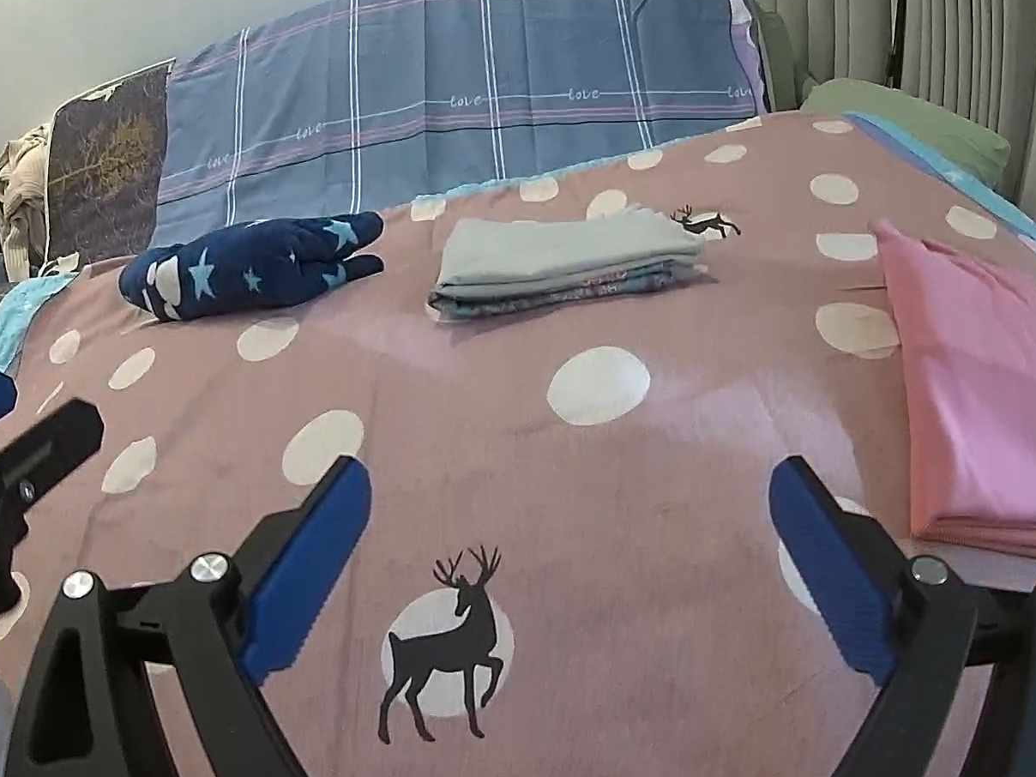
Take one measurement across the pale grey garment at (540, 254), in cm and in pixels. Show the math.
Real span ~ 23.6 cm
Edge pixels: (442, 260), (702, 246)
Apparent span = sqrt((702 - 442)**2 + (260 - 246)**2) = 260 px
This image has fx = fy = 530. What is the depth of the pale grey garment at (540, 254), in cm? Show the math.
Distance = focal length * real span / apparent span = 530 * 23.6 / 260 = 48.1 cm
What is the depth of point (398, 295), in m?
0.518
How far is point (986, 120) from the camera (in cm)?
73.7
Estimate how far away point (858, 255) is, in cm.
48.1
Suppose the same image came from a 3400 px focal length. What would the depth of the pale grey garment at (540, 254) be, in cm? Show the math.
Distance = focal length * real span / apparent span = 3400 * 23.6 / 260 = 308.6 cm
